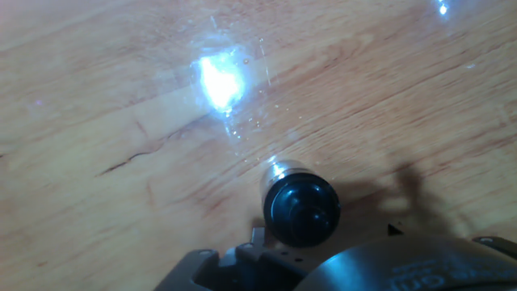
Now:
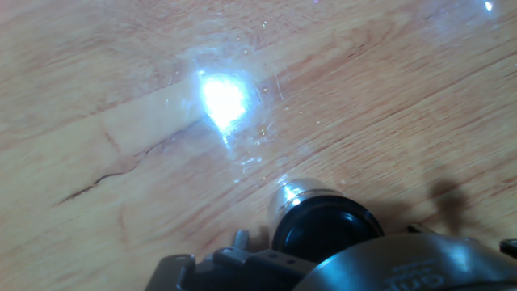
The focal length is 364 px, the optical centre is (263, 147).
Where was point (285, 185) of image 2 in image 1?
[274, 164]
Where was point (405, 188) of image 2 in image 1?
[363, 169]
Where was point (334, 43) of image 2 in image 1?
[314, 56]
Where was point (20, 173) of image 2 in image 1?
[70, 151]
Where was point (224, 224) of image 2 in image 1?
[227, 192]
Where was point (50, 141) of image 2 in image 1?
[93, 127]
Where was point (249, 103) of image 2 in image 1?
[247, 101]
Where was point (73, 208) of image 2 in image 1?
[112, 178]
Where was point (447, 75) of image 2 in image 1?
[400, 83]
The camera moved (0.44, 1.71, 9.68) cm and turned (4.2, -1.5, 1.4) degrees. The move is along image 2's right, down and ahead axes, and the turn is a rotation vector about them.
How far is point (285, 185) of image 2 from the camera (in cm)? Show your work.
Match in image 1: (274, 164)
Lens distortion: small
Corrected for the turn = (274, 164) rotated by (-4.2, 1.5, -1.4) degrees = (284, 191)
Shift in y = 191 − 185 = 6 px, too small to triangulate
Estimated depth ≈ 30.2 cm
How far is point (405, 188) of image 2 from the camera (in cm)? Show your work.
Match in image 1: (363, 169)
Lens distortion: small
Corrected for the turn = (363, 169) rotated by (-4.2, 1.5, -1.4) degrees = (375, 194)
Shift in x = 375 − 405 = -30 px
Pixels from centre = 375 − 263 = 112 px
Depth = (focal length × move right − pixels from centre × move ahead) ÷ shift = (364 × 0.44 − 112 × 9.68) ÷ (-30) = (160.16 − 1084.16) ÷ (-30) = -924 ÷ (-30) = 30.8 cm
